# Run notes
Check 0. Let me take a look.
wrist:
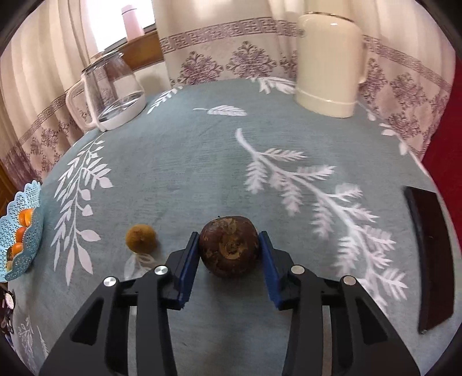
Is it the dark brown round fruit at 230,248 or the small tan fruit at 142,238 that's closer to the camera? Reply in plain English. Looking at the dark brown round fruit at 230,248 and the small tan fruit at 142,238, the camera sits closer to the dark brown round fruit.
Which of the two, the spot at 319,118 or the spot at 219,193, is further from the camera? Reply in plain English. Depth comparison of the spot at 319,118 and the spot at 219,193: the farther is the spot at 319,118.
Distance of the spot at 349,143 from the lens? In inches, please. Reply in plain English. The distance from the camera to the spot at 349,143 comes out to 7.7 in.
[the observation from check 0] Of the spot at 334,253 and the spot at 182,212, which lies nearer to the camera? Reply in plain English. Checking the spot at 334,253 against the spot at 182,212, the one with less depth is the spot at 334,253.
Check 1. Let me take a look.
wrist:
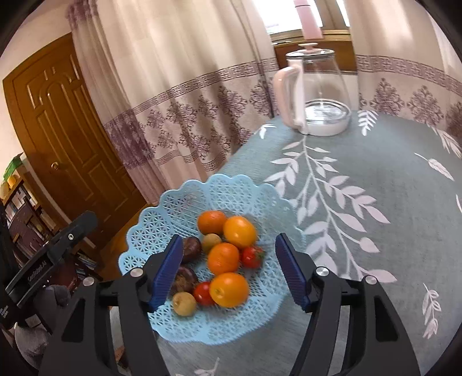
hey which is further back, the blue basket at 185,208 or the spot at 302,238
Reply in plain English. Of the blue basket at 185,208 and the spot at 302,238, the one with the larger depth is the blue basket at 185,208.
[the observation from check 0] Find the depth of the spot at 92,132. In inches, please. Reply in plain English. From where the picture was taken, the spot at 92,132 is about 14.7 in away.
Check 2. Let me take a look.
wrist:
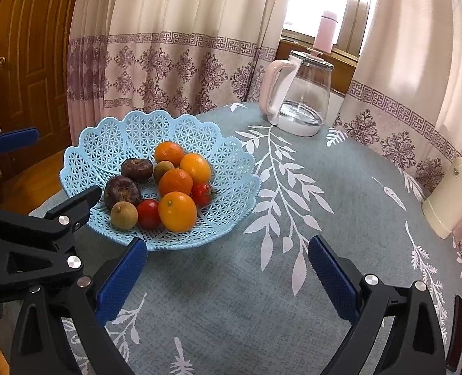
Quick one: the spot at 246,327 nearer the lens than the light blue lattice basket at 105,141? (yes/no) Yes
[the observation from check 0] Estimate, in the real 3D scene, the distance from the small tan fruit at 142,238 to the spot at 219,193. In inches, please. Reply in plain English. The estimated distance from the spot at 219,193 to the small tan fruit at 142,238 is 3.3 in.
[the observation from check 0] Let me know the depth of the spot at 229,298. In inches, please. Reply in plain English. From the look of it, the spot at 229,298 is 4.2 in from the camera.
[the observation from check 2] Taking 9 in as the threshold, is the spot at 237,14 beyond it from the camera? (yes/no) Yes
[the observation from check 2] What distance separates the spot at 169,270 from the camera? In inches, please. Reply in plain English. The z-distance from the camera to the spot at 169,270 is 6.6 in.
